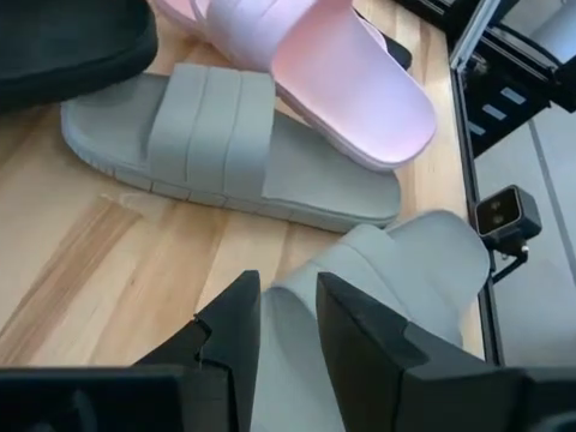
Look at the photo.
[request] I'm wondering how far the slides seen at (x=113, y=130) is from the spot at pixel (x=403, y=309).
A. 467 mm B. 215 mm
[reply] B
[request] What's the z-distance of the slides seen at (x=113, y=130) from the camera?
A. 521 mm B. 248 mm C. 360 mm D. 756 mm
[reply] B
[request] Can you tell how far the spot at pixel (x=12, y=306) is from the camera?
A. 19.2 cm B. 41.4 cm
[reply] A
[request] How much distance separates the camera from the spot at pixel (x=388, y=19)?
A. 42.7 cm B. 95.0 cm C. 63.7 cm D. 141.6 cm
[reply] C
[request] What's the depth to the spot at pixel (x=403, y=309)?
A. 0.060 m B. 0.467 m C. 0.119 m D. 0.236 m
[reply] D
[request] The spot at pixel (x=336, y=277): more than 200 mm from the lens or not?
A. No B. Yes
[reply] A
